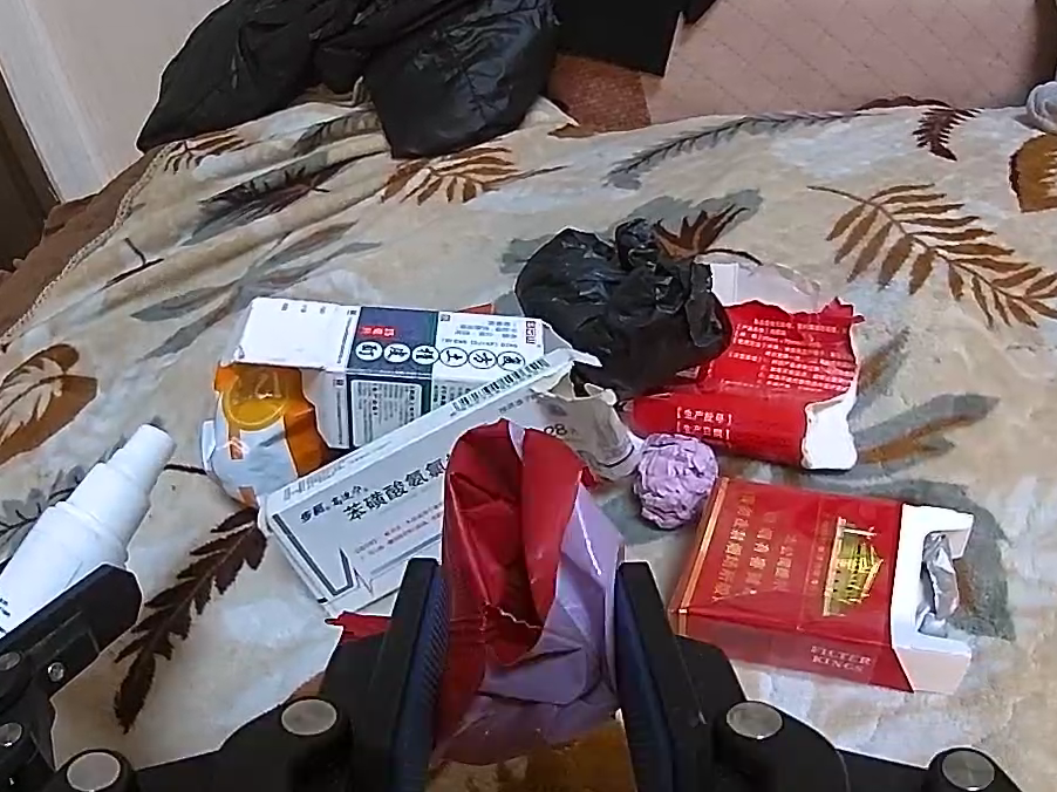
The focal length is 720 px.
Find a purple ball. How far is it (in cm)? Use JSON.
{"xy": [676, 479], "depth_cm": 23.7}
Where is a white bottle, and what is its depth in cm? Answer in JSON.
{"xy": [67, 541], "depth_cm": 16.4}
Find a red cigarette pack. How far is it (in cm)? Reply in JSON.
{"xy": [817, 582], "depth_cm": 18.9}
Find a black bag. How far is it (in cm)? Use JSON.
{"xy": [624, 307], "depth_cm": 24.2}
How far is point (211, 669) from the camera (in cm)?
22.5
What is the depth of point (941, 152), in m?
0.419
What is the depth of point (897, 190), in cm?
38.4
